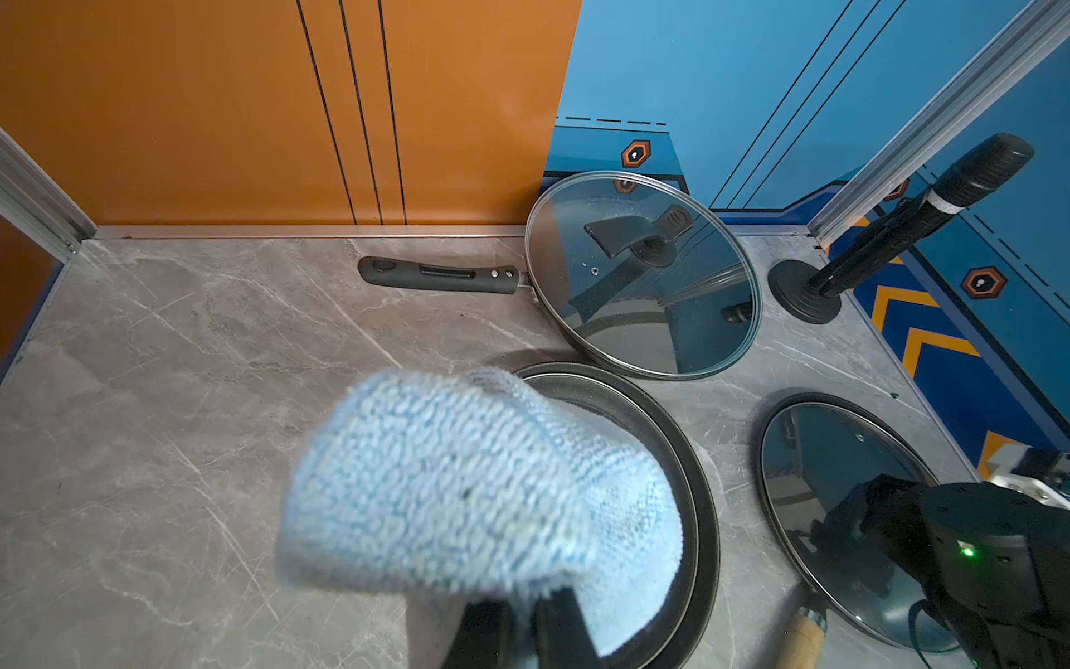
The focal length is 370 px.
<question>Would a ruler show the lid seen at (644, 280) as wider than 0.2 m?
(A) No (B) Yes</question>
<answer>(B)</answer>
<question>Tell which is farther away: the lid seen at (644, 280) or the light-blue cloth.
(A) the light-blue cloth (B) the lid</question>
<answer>(B)</answer>
